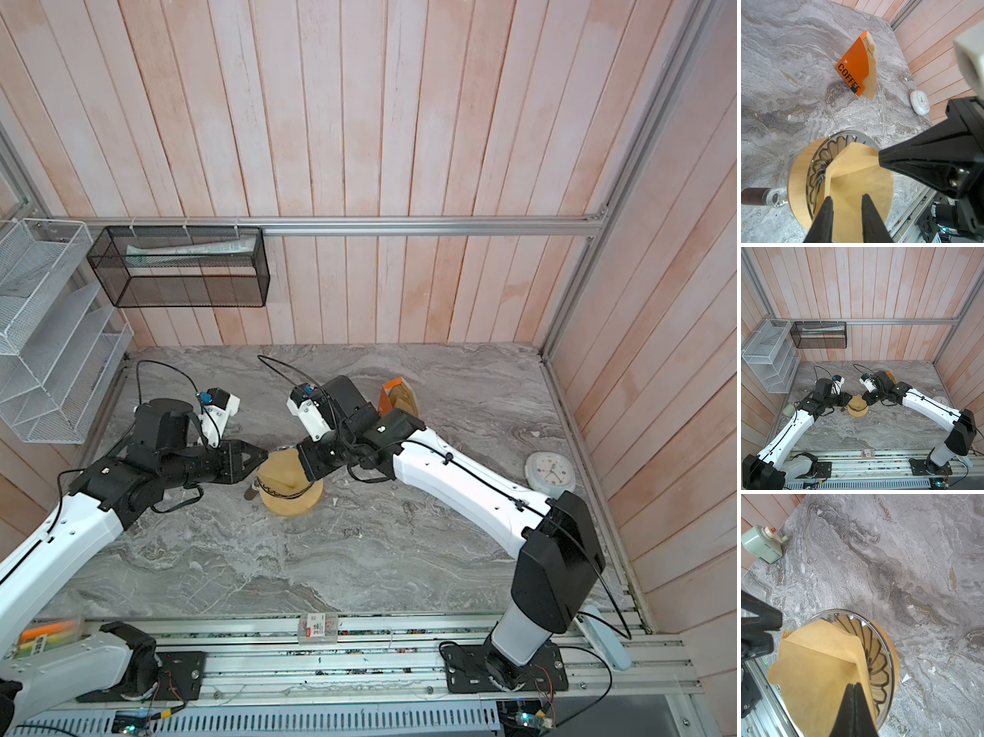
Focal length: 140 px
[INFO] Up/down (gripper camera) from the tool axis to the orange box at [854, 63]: up
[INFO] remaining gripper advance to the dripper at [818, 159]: 4.9 cm
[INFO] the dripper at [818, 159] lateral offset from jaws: left by 2.8 cm
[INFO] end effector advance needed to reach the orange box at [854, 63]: 35.0 cm
